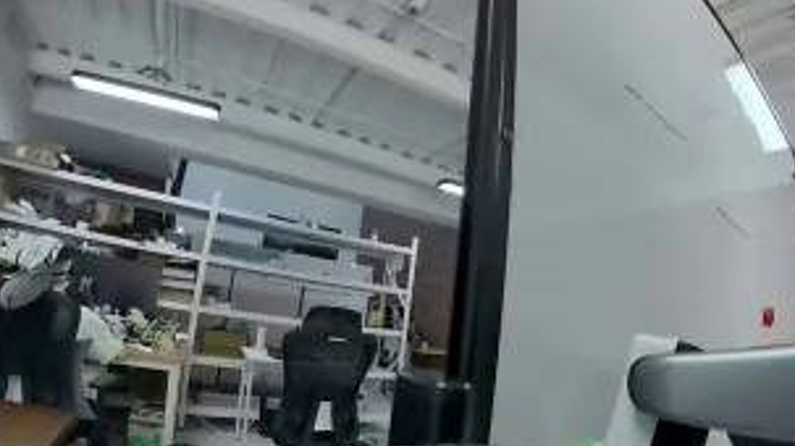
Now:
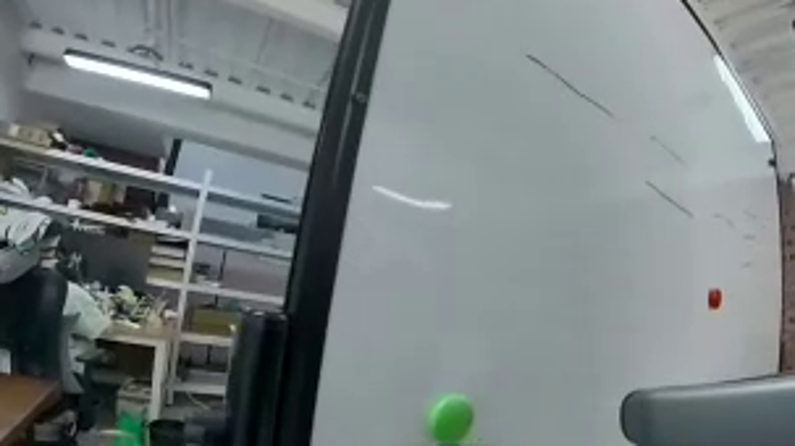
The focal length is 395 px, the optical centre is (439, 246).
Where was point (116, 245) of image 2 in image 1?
[126, 267]
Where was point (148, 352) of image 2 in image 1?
[160, 376]
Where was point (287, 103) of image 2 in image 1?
[295, 123]
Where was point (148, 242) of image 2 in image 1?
[158, 264]
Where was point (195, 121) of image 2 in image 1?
[202, 142]
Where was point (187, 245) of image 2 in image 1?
[197, 266]
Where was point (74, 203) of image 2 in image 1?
[82, 224]
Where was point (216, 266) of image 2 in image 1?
[226, 287]
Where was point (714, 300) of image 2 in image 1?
[765, 319]
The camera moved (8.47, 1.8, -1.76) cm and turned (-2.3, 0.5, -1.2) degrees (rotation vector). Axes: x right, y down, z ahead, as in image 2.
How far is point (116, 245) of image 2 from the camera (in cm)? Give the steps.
Match in image 1: (126, 267)
Lens distortion: too large to triangulate
Depth by eye ≈ 277.9 cm
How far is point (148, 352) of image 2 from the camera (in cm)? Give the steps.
Match in image 1: (160, 376)
Lens distortion: too large to triangulate
Depth by eye ≈ 305.9 cm
